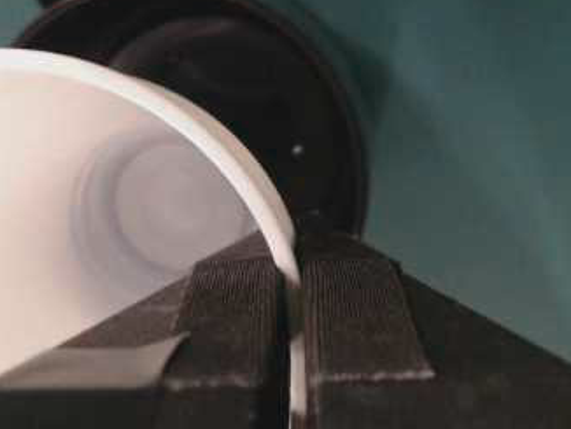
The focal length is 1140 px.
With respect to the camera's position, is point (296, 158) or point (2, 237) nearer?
point (2, 237)

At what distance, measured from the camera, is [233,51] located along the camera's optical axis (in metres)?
0.26

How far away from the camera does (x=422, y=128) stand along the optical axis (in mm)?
274

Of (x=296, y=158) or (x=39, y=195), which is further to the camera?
(x=296, y=158)

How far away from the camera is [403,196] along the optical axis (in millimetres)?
278

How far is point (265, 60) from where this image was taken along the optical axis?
261 millimetres

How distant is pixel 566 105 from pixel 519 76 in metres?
0.01

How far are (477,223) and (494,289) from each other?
18mm

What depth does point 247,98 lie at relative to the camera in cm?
26.4

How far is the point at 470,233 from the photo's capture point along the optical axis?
27.8cm

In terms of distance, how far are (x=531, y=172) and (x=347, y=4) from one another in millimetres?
60

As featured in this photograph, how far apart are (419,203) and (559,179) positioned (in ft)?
0.11

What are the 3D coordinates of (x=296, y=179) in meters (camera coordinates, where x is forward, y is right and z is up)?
(0.265, 0.003, 0.008)

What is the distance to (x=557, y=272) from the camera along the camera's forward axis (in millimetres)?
279

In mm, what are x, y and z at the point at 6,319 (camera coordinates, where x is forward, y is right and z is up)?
(179, -44, -16)

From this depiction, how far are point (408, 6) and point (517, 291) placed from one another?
7.5 centimetres

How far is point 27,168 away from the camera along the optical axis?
17.7 cm

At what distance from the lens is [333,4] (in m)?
0.27

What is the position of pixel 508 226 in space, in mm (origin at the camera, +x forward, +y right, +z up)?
(277, 55, -3)

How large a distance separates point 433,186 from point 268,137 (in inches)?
1.69
